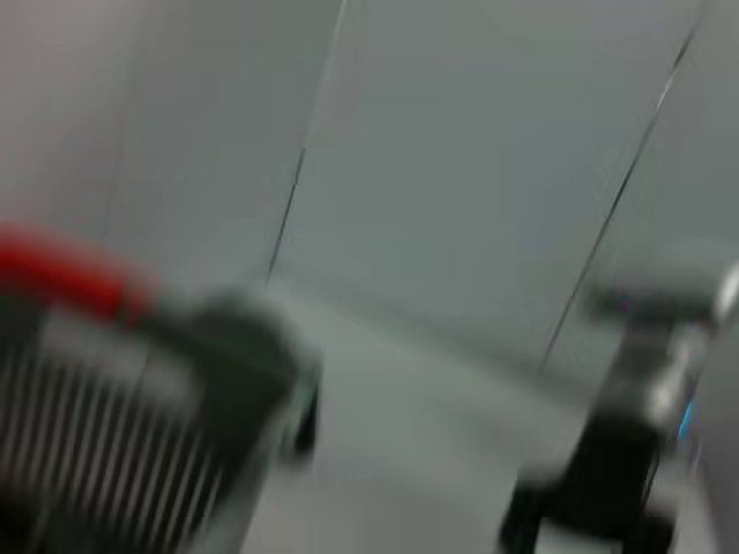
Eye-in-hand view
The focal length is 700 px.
* **farther one between pixel (606,129) and pixel (185,431):** Pixel (606,129).
* **which nearer pixel (129,291) or pixel (87,129):** Pixel (129,291).
* **relative depth pixel (583,109) wrt pixel (252,483):** 51.4 centimetres.
* **pixel (564,163) range from camera:** 83.8 centimetres.
* **pixel (185,431) / pixel (252,483) distance:** 12.0 centimetres.
* **range pixel (564,163) to pixel (129,291):** 59.2 centimetres.
